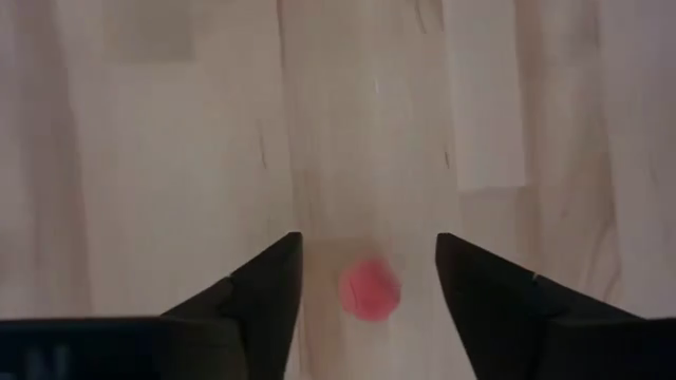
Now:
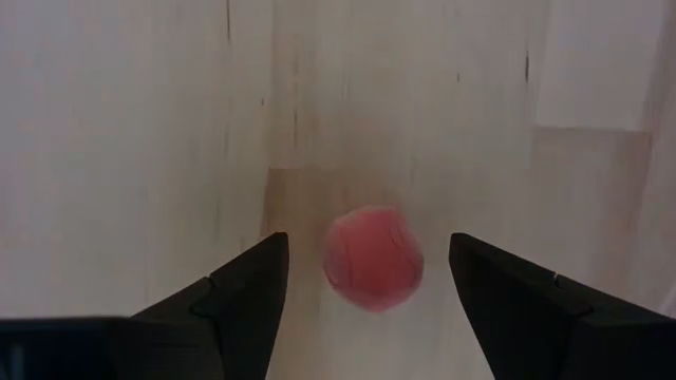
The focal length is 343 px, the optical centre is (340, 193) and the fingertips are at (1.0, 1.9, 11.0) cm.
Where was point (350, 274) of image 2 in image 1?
[355, 302]
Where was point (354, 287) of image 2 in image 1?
[358, 308]
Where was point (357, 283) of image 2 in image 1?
[360, 305]
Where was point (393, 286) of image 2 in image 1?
[382, 302]
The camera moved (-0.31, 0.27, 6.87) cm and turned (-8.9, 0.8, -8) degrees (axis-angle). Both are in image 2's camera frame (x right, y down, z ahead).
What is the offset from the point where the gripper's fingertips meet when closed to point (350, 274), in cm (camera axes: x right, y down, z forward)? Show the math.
Same point in image 1: (355, 302)
Lens distortion: small
Corrected for the turn = (355, 302) rotated by (8.9, -0.8, 8) degrees = (339, 246)
Parallax in y = 246 - 274 = -28 px
Pixels from centre = 246 - 193 = 53 px
Depth = (focal length * move down - pixels from centre * move ahead) / parallax = (343 * 0.27 - 53 * 6.87) / (-28) = (92.61 - 364.11) / (-28) = -271.5 / (-28) = 9.7 cm
Right of the camera = (x - centre x) * depth / focal length = (350 - 340) * 9.7 / 343 = 0.3 cm
Down from the camera = (y - centre y) * depth / focal length = (274 - 193) * 9.7 / 343 = 2.3 cm
Offset = (right, down, depth) - fingertips = (0.3, 2.3, 9.7) - (1.0, 1.9, 11.0) = (-0.7, 0.4, -1.3) cm
Between the fingers? yes
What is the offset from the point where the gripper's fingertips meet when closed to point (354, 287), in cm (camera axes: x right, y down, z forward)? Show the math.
Same point in image 1: (358, 308)
Lens distortion: small
Corrected for the turn = (358, 308) rotated by (8.9, -0.8, 8) degrees = (341, 252)
Parallax in y = 252 - 287 = -35 px
Pixels from centre = 252 - 193 = 59 px
Depth = (focal length * move down - pixels from centre * move ahead) / parallax = (343 * 0.27 - 59 * 6.87) / (-35) = (92.61 - 405.33) / (-35) = -312.72 / (-35) = 8.9 cm
Right of the camera = (x - centre x) * depth / focal length = (354 - 340) * 8.9 / 343 = 0.4 cm
Down from the camera = (y - centre y) * depth / focal length = (287 - 193) * 8.9 / 343 = 2.4 cm
Offset = (right, down, depth) - fingertips = (0.4, 2.4, 8.9) - (1.0, 1.9, 11.0) = (-0.6, 0.5, -2.1) cm
Between the fingers? yes
